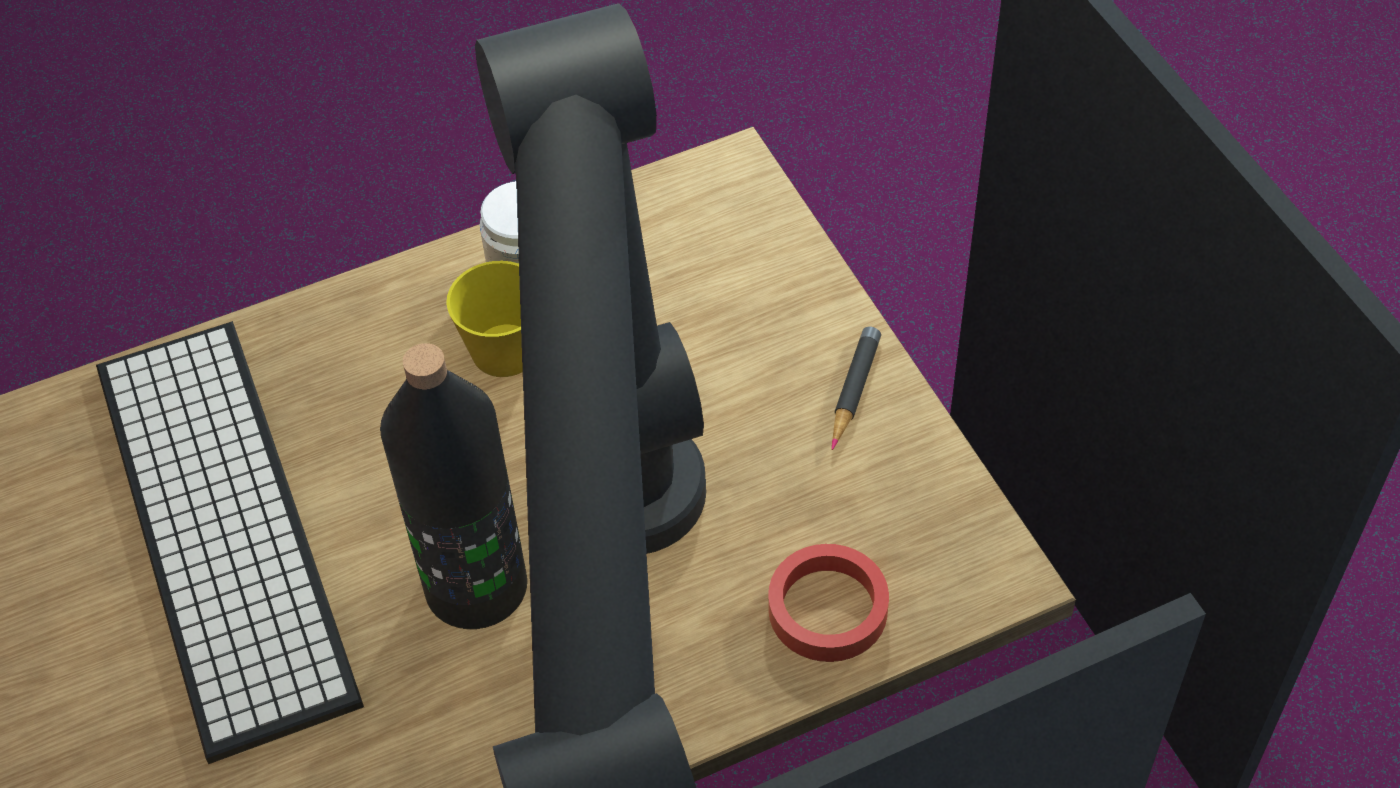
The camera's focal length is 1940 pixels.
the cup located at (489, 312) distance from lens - 180cm.
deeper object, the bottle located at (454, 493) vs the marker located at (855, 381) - The marker.
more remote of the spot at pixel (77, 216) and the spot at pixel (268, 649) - The spot at pixel (77, 216).
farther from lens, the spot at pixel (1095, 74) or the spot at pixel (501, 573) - The spot at pixel (1095, 74).
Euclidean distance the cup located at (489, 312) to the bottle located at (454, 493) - 37cm.
